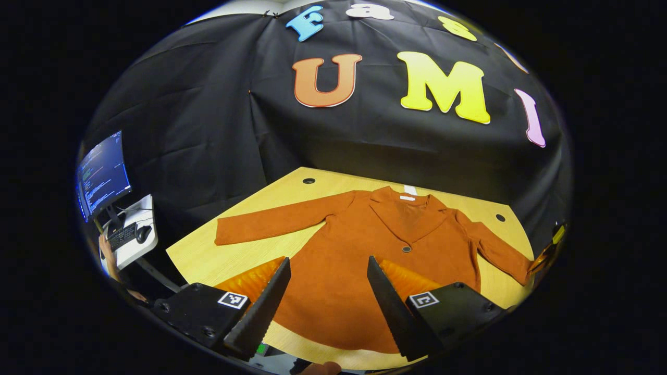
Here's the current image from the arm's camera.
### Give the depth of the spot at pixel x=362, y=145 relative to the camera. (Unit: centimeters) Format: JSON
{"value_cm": 61.3}

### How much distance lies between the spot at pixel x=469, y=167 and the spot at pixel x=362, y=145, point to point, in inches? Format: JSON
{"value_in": 17.4}

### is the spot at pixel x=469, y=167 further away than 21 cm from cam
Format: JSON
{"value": true}

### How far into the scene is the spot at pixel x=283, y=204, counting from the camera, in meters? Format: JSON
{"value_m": 0.528}

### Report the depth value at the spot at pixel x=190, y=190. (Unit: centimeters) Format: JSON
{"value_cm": 65.7}

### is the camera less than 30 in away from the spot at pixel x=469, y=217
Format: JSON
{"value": true}

